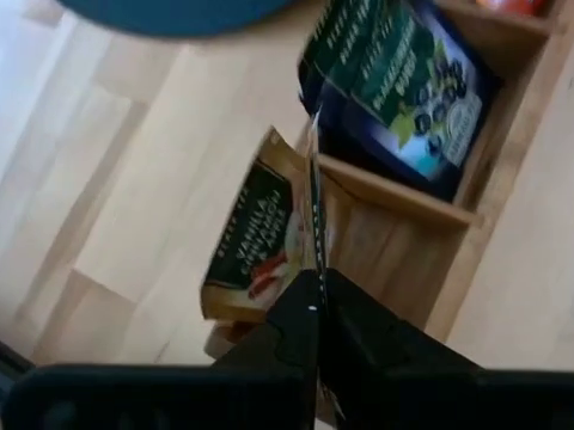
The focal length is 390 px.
The difference in camera distance, point [366, 166] minus point [409, 337], is 9cm.
The difference in camera distance, point [36, 337] minus point [340, 83], is 8cm.
The difference in camera distance, point [382, 264] minus point [474, 234], is 4cm.
